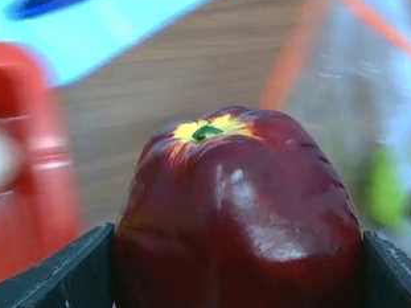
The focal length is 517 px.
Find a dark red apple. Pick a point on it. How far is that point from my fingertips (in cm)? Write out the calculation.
Where the fingertips would meet: at (238, 241), depth: about 14.8 cm
Dark red apple: at (238, 257), depth: about 11.3 cm
Ahead = object depth - fingertip depth = 11.3 - 14.8 = -3.5 cm
Right of the fingertips: about 0.2 cm
Down from the fingertips: about -0.2 cm
Distance = sqrt(ahead^2 + right^2 + down^2) = sqrt((-3.5)^2 + 0.2^2 + (-0.2)^2) = 3.5 cm
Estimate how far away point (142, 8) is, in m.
0.367
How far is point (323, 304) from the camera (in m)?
0.119
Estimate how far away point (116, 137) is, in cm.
34.5
